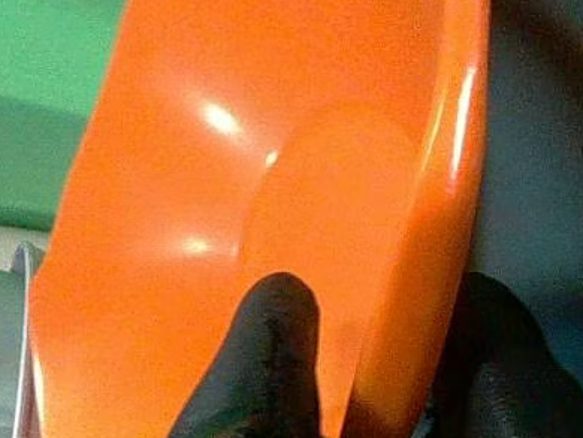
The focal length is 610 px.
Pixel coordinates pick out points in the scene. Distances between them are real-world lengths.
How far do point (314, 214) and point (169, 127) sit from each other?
2.84 inches

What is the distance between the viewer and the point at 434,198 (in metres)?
0.063

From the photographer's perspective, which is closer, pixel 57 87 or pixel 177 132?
pixel 177 132

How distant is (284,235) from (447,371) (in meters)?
0.111

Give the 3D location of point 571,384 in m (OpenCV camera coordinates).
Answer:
(0.032, 0.019, 0.066)

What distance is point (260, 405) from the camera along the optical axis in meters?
0.067

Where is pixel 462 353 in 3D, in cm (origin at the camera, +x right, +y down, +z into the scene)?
(2.0, 1.6, 7.1)

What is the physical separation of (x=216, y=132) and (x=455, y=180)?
0.151 m

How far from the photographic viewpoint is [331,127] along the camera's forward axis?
166mm

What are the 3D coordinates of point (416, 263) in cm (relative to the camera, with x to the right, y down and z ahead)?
(1.3, 0.5, 6.4)

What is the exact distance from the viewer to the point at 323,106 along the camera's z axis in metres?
0.169

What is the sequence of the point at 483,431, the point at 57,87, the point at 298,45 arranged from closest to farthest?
the point at 483,431
the point at 298,45
the point at 57,87

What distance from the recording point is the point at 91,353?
21.0cm

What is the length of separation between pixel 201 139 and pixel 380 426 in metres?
0.154

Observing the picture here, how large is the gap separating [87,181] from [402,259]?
17.9 cm

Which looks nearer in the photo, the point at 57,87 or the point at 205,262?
the point at 205,262

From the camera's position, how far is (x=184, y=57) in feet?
0.655

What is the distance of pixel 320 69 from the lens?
0.538ft

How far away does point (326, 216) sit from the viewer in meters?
0.162

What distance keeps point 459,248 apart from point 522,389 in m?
0.017

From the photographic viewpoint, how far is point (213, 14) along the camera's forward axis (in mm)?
186

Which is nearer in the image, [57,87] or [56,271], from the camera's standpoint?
[56,271]

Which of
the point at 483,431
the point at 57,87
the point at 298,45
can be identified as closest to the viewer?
the point at 483,431
